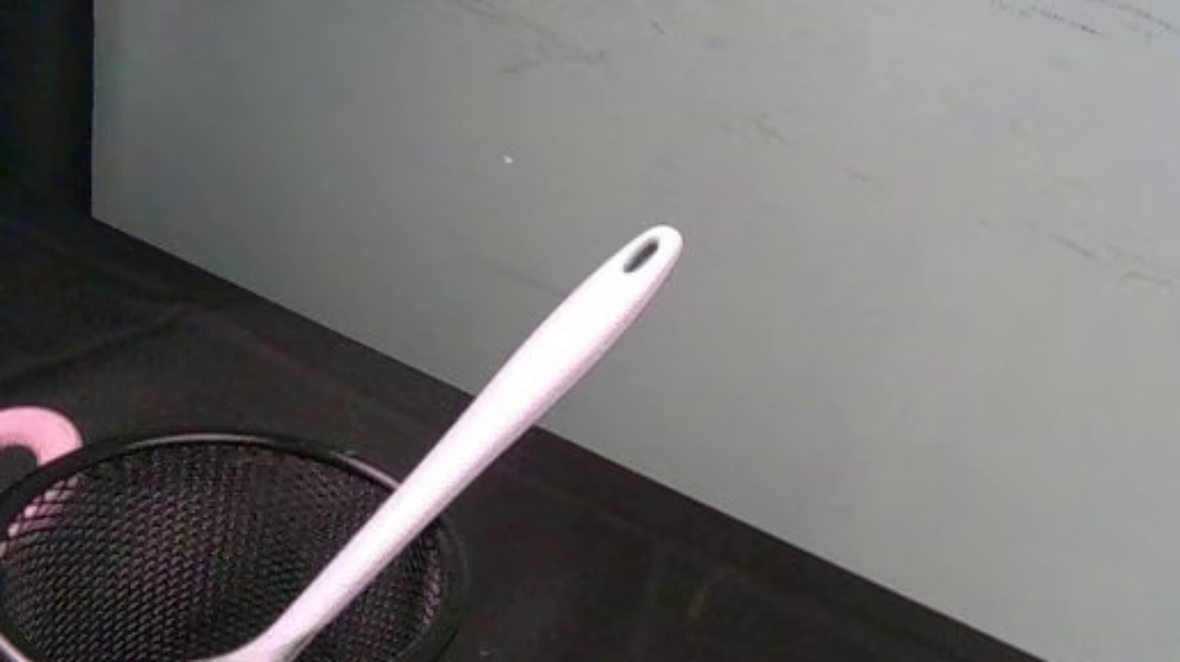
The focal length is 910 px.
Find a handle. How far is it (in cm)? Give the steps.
Pixel: (583, 328)
Edges: (261, 650), (677, 233)
Size in pixels = sqrt((677 - 261)^2 + (650 - 233)^2) = 589 px
Real size ≈ 13.0 cm
Depth = focal length * real size / size in pixels = 910 * 13.0 / 589 = 20.1 cm
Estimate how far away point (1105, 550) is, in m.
0.698
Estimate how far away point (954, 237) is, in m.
0.648
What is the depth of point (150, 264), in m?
0.459
